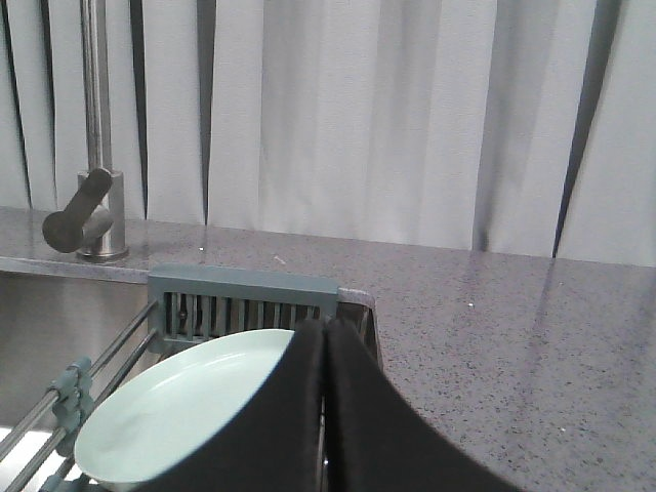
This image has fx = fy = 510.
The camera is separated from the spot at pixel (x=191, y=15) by 61.1 centimetres.
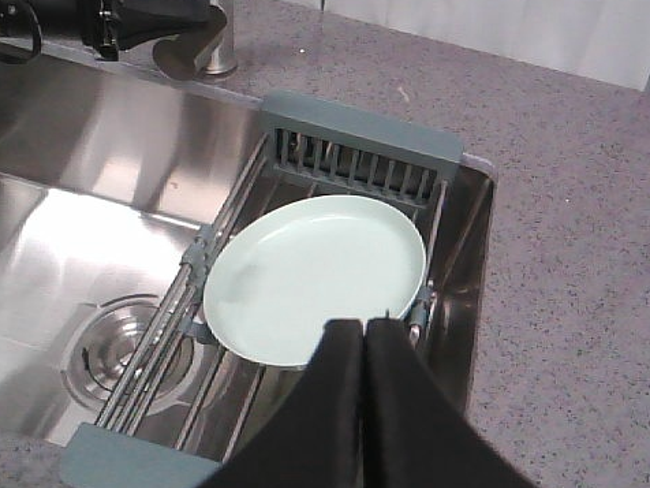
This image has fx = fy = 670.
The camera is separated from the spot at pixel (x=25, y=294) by 72.5 centimetres.
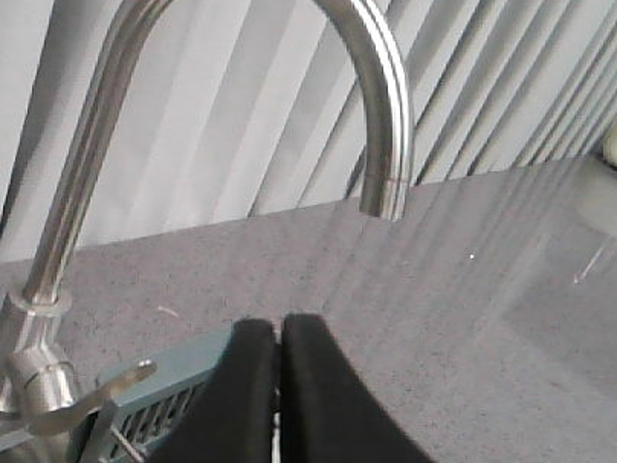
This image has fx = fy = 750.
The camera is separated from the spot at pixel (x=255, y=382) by 9.5 centimetres.
